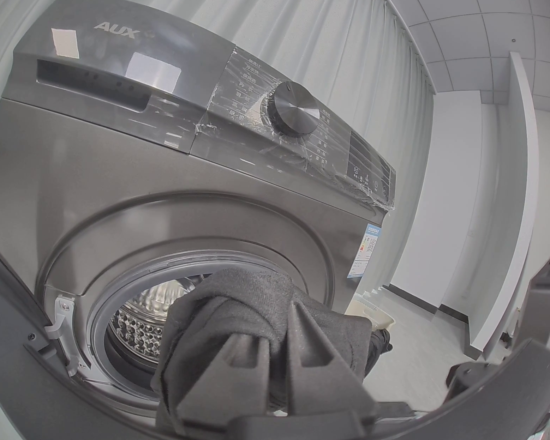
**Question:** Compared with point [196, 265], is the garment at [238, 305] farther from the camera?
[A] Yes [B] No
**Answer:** [B] No

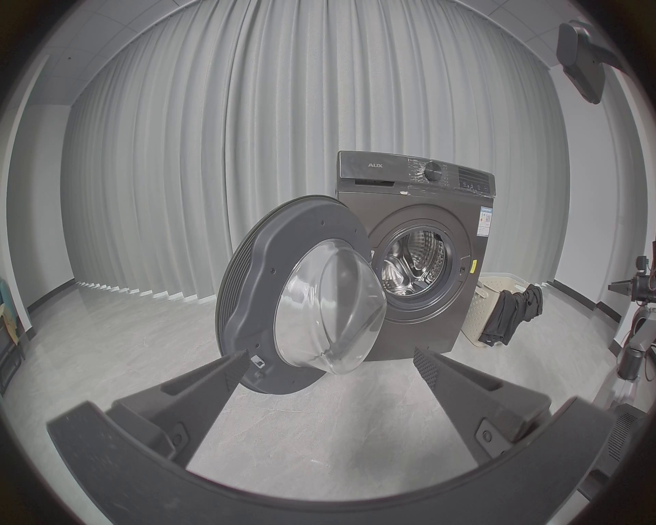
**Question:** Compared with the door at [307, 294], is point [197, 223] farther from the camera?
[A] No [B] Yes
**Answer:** [B] Yes

